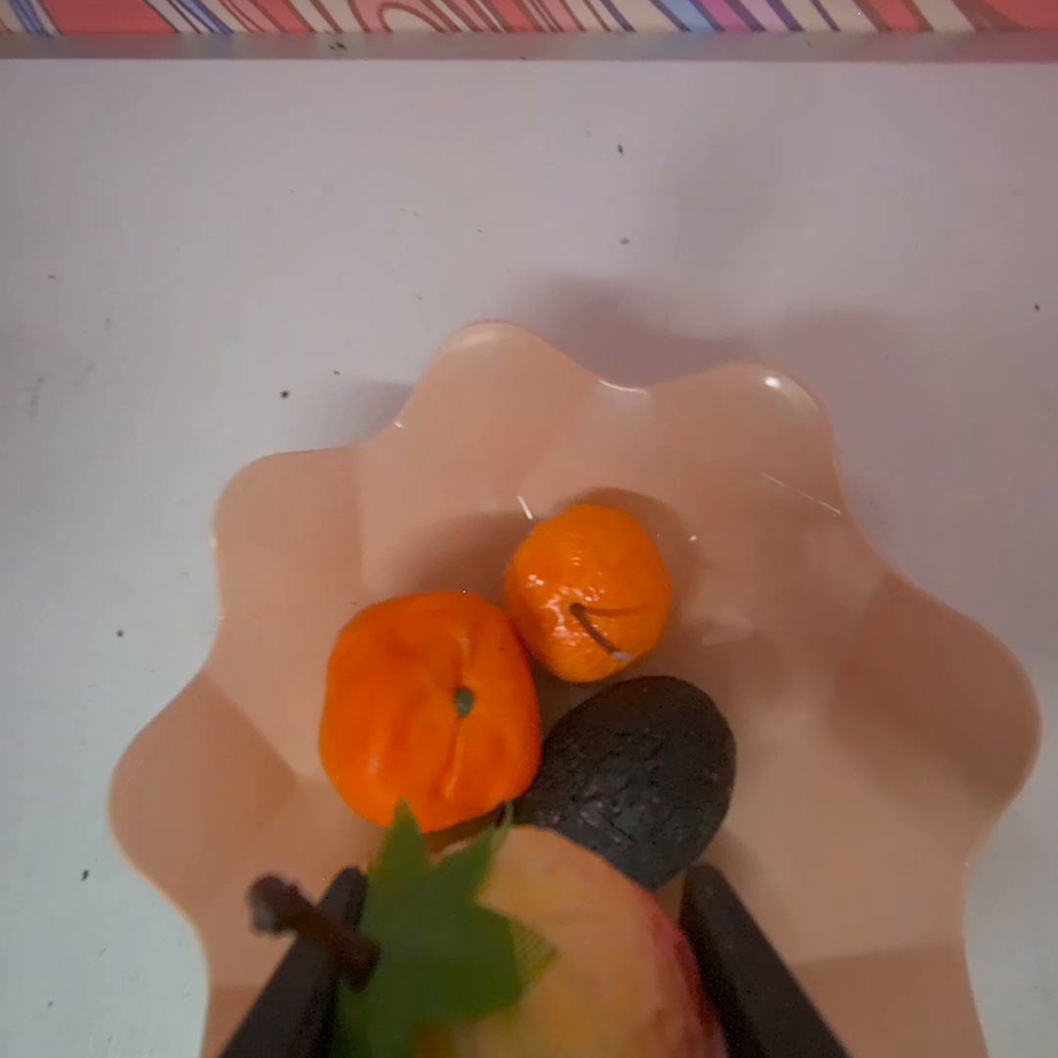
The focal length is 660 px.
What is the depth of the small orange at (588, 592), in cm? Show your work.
Actual span ≈ 5.1 cm
Edges: (546, 520), (631, 665)
Apparent span = √((631 - 546)² + (665 - 520)²) = 168 px
Depth = focal length · actual span / apparent span = 660 · 5.1 / 168 = 20.0 cm
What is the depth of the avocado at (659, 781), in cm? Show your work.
Actual span ≈ 5.4 cm
Edges: (553, 727), (725, 815)
Apparent span = √((725 - 553)² + (815 - 727)²) = 193 px
Depth = focal length · actual span / apparent span = 660 · 5.4 / 193 = 18.5 cm
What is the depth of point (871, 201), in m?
0.279
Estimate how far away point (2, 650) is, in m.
0.309
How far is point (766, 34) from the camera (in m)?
0.329
